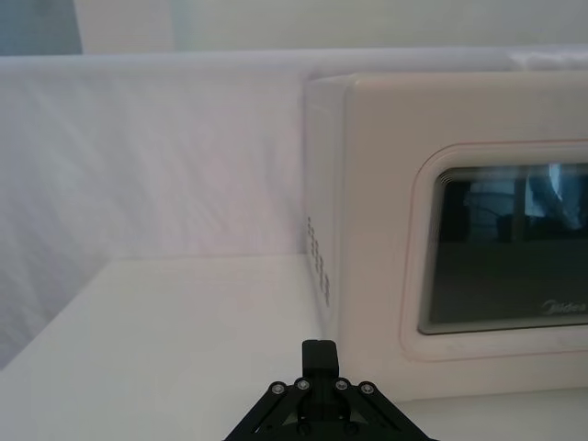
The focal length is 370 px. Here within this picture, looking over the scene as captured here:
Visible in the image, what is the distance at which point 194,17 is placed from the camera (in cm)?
54.4

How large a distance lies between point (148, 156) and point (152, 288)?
0.175 m

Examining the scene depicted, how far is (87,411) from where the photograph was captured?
281 millimetres

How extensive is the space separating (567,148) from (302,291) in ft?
1.022

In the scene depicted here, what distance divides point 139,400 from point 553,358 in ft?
1.061

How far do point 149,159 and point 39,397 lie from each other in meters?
0.301

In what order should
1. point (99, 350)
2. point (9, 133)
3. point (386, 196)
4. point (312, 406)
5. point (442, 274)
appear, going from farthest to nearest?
point (9, 133), point (99, 350), point (442, 274), point (386, 196), point (312, 406)

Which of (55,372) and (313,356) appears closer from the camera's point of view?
(313,356)

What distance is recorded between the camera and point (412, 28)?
54.1cm

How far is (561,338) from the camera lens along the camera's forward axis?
0.878ft

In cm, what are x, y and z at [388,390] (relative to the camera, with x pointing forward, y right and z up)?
(26.9, 6.7, -12.7)

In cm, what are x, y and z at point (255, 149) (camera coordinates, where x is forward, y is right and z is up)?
(49.8, -5.7, 9.8)

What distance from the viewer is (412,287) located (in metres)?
0.238

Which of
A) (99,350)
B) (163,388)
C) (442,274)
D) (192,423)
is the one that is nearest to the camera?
(442,274)

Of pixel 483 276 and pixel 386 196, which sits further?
pixel 483 276

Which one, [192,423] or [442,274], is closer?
[442,274]

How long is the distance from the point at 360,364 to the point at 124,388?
0.199 m

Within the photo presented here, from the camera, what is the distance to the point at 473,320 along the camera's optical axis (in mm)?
259

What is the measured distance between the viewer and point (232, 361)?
0.333 meters

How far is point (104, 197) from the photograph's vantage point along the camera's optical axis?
50.5cm

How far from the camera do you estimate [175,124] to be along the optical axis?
0.478 metres

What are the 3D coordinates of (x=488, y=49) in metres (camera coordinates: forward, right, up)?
(0.477, 0.252, 0.227)

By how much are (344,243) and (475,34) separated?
1.655ft
